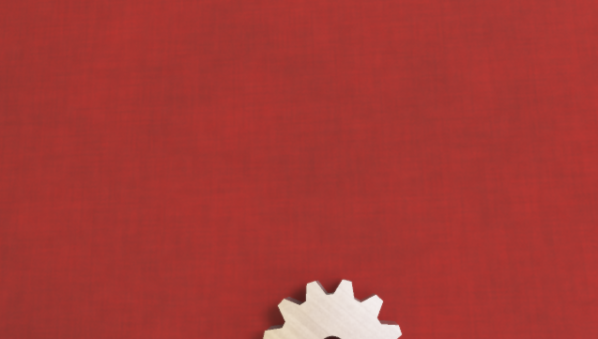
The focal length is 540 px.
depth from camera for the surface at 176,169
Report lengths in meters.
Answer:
0.186 m
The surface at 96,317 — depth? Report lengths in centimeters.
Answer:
17.9 cm
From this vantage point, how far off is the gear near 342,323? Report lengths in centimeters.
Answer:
15.8 cm
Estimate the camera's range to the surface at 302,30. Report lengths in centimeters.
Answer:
19.1 cm
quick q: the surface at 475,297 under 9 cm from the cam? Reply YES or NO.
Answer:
NO
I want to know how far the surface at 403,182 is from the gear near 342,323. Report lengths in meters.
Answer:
0.050 m
